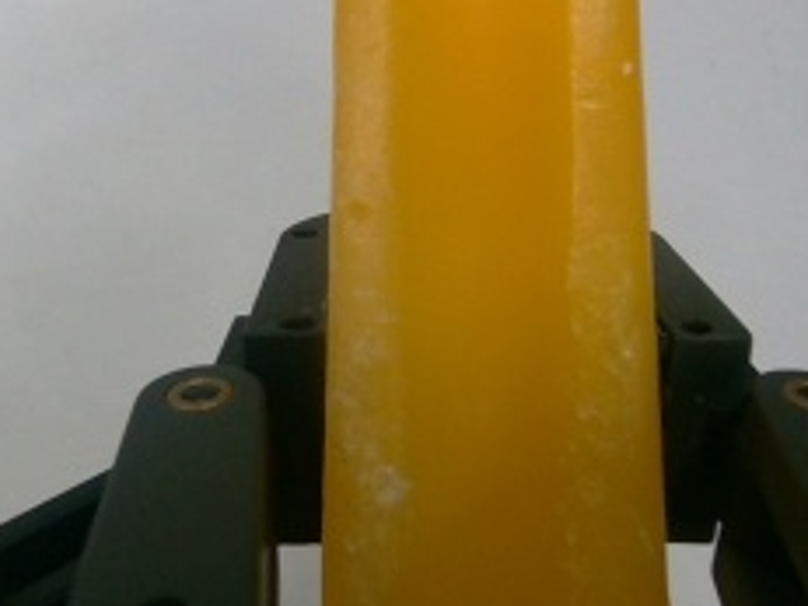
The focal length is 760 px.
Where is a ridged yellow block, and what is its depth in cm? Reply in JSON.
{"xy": [494, 579], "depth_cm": 6.9}
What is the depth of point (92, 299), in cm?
20.4
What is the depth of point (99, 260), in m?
0.21
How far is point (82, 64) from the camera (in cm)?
22.6
